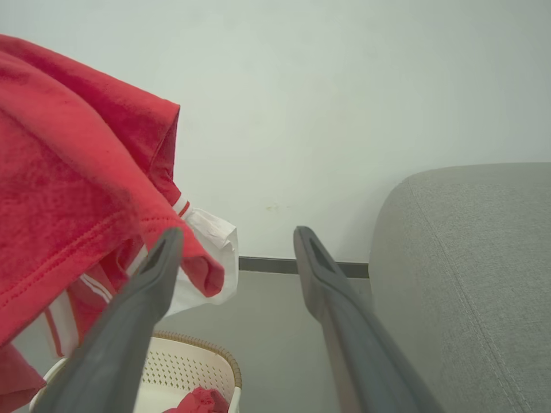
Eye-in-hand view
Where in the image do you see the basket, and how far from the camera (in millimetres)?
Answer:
x=203, y=358, 453mm
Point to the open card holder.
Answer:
No open card holder in view, so I can't say.
